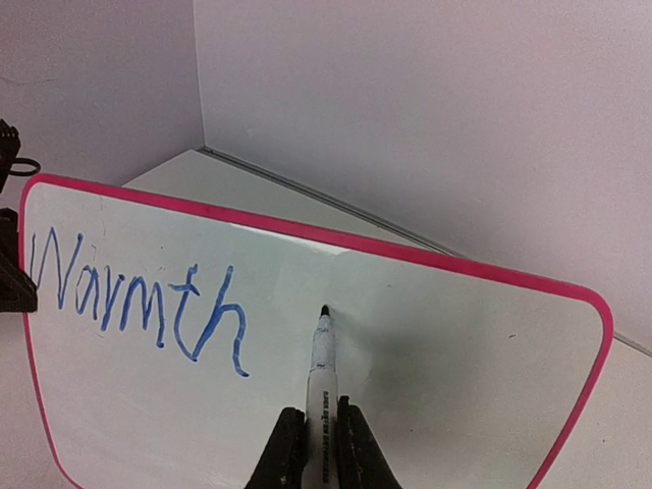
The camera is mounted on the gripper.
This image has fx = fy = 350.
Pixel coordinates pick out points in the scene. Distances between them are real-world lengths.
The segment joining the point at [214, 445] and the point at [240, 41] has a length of 65 cm.
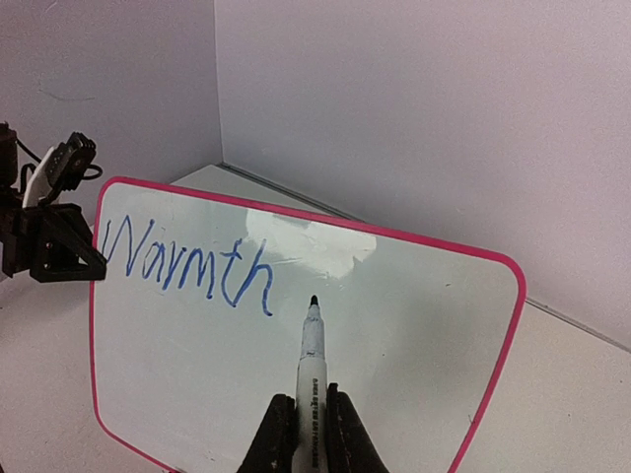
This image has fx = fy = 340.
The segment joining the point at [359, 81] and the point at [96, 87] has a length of 51 cm.
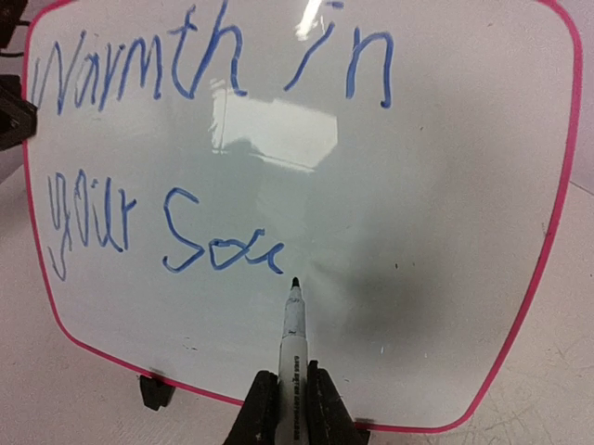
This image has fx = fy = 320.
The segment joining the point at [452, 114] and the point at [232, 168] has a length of 11 cm.
